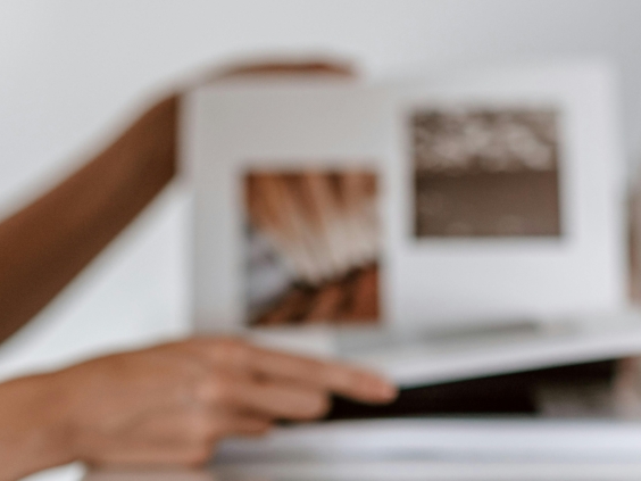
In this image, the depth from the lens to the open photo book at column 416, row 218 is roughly 72.8 cm.
